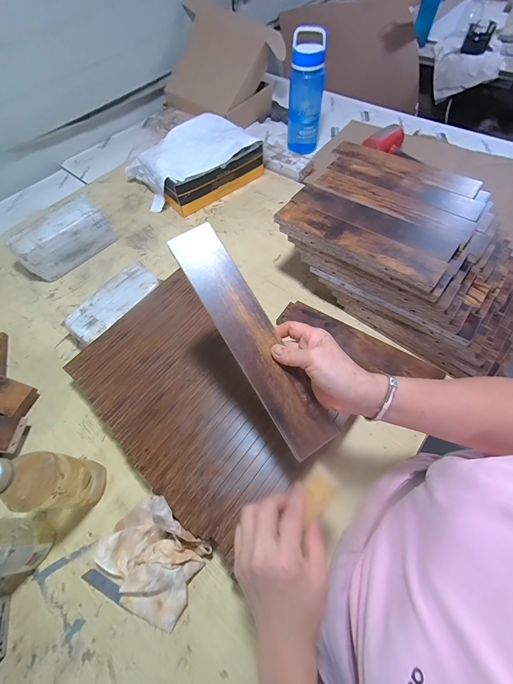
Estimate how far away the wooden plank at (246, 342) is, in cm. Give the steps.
Edge pixels: (184, 232), (326, 444)
True size ≈ 31.3 cm
Size in the image = sqrt((326 - 184)^2 + (444 - 232)^2) = 255 px
Focal length ≈ 290 px
Depth = focal length * true size / size in the image = 290 * 31.3 / 255 = 35.6 cm
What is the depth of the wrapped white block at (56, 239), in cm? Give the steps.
Edge pixels: (22, 266), (102, 214)
True size ≈ 24.4 cm
Size in the image = sqrt((102 - 22)^2 + (266 - 214)^2) = 95 px
Depth = focal length * true size / size in the image = 290 * 24.4 / 95 = 74.5 cm
